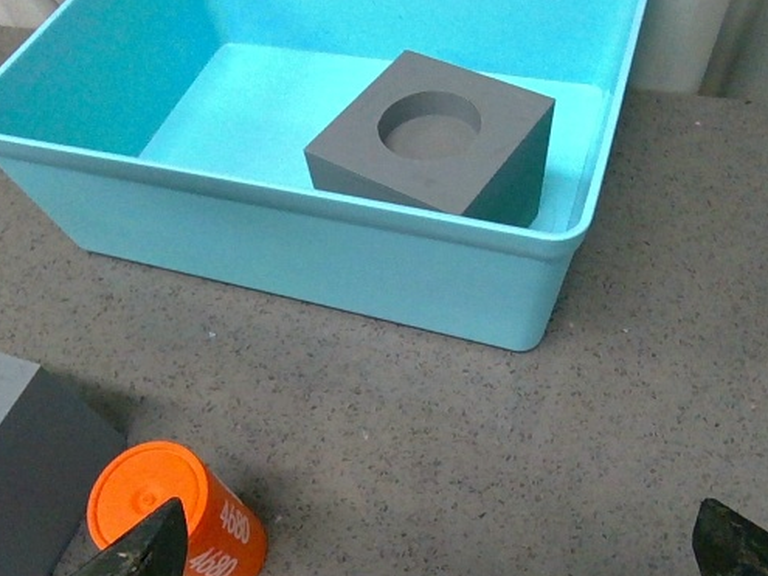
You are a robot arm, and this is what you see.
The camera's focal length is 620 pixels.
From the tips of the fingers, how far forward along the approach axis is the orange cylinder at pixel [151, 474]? The orange cylinder at pixel [151, 474] is 4.0 inches ahead.
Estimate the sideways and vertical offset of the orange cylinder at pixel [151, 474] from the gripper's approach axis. The alignment correction needed for the orange cylinder at pixel [151, 474] in the gripper's own frame is 3.6 inches left and 2.9 inches down.
